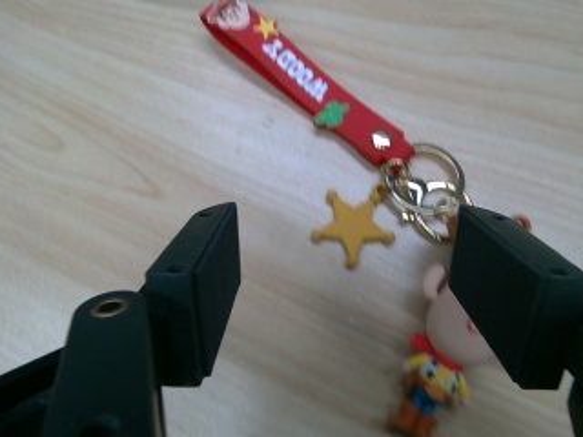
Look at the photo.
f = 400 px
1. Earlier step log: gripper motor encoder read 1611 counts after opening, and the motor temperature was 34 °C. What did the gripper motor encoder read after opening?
1611 counts
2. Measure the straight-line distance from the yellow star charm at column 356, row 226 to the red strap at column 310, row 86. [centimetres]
6.1 centimeters
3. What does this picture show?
It shows a red-strapped keychain with a star charm and a cartoon figurine lying on a light wooden surface between two black gripper fingers.
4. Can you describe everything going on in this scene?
A keychain with a red strap, gold-coloured metal rings, a yellow star charm and a small cartoon figurine lies on a light wood-grain surface. The strap has raised white lettering and small decorations, including a star and a green shape. Two black gripper fingers reach in from the left and right, with the right one covering part of the figurine.
